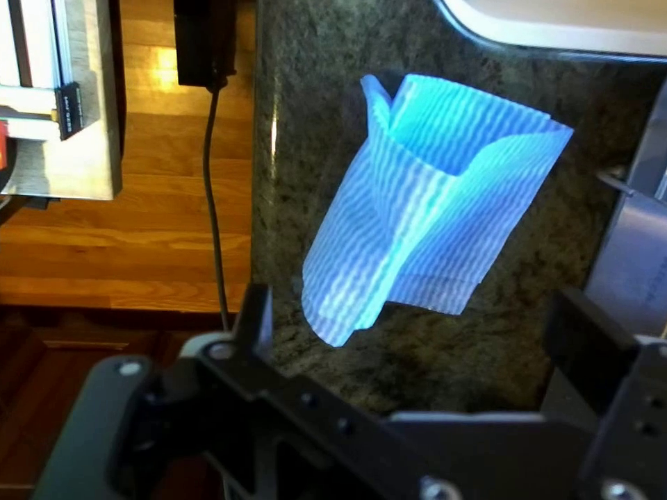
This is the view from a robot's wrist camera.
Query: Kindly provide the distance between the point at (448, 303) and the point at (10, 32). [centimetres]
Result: 36.4 centimetres
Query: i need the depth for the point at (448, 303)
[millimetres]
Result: Somewhere near 397 millimetres.
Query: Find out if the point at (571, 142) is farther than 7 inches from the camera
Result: yes
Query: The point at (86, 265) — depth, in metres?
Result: About 1.381 metres from the camera.
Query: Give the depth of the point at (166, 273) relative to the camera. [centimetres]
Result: About 141.3 centimetres.
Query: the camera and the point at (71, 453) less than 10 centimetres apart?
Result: yes
